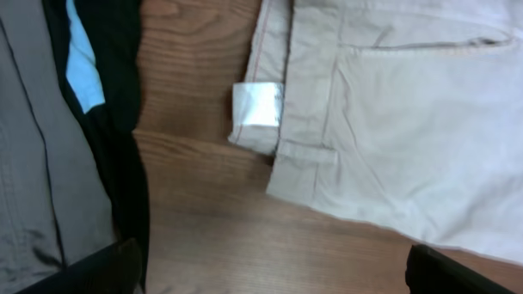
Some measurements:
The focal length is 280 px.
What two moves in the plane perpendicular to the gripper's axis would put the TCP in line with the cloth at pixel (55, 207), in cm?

left by 20.0 cm; down by 8.1 cm

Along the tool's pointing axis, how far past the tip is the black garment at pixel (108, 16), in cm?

18.0 cm

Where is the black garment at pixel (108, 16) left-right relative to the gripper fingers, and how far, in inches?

left by 5.3 in

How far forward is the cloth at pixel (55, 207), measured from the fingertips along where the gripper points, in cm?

13.4 cm

